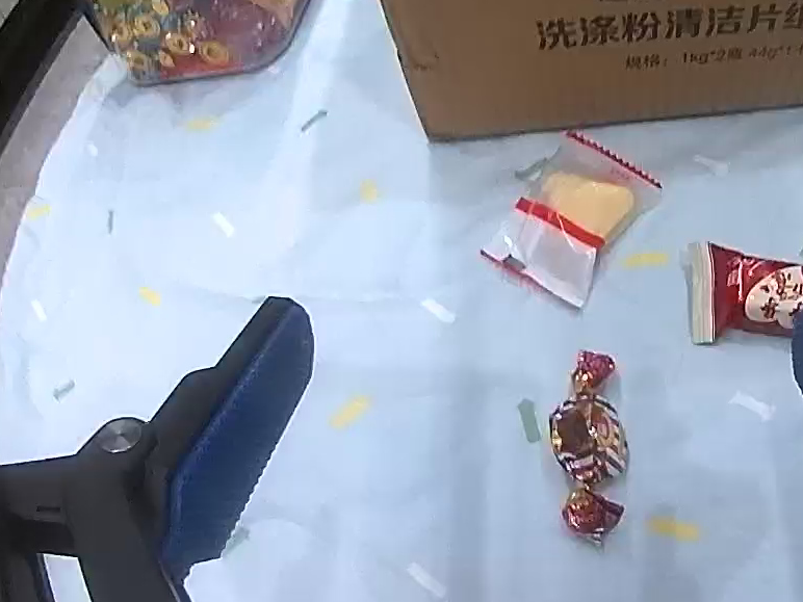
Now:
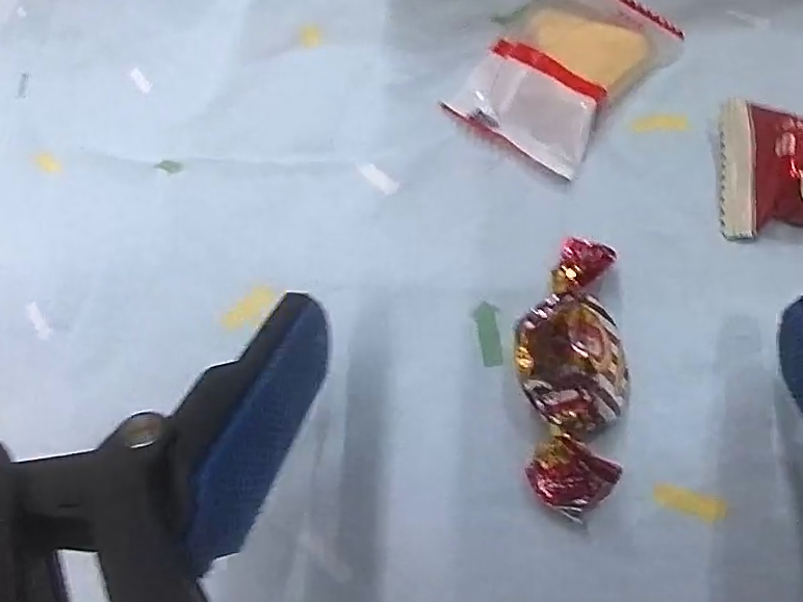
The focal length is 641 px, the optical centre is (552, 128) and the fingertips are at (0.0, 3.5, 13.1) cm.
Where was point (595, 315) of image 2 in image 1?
[602, 408]
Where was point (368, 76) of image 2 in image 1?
[421, 227]
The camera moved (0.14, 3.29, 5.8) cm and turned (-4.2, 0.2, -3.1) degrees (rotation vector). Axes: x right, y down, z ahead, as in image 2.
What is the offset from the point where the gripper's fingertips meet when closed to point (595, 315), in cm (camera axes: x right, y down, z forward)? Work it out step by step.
In image 1: (602, 408)
Lens distortion: too large to triangulate
Depth by eye ≈ 12.3 cm
Right of the camera = (x - centre x) * depth / focal length = (595 - 552) * 12.3 / 641 = 0.8 cm
Down from the camera = (y - centre y) * depth / focal length = (315 - 128) * 12.3 / 641 = 3.6 cm
From the fingertips = (right, down, depth) - fingertips = (0.8, 3.6, 12.3) - (0.0, 3.5, 13.1) = (0.8, 0.1, -0.8) cm
If I closed now, would that point be between the fingertips? yes
